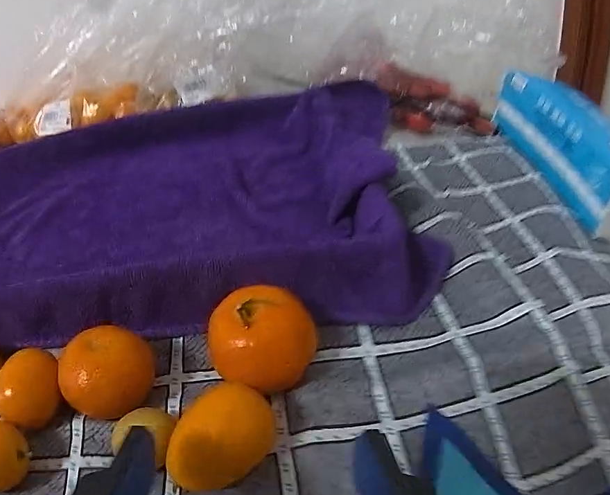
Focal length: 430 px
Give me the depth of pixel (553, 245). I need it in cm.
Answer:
Somewhere near 23 cm.
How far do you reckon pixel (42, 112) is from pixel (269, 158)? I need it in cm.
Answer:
Roughly 28 cm in a straight line.
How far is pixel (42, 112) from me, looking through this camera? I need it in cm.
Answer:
Close to 39 cm.
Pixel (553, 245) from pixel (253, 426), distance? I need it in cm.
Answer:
It comes to 20 cm.
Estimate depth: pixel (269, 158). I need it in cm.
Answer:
Roughly 31 cm from the viewpoint.
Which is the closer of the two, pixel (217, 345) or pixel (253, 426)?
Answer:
Closer: pixel (253, 426)
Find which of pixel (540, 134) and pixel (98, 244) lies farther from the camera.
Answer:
Pixel (540, 134) is the more distant one.
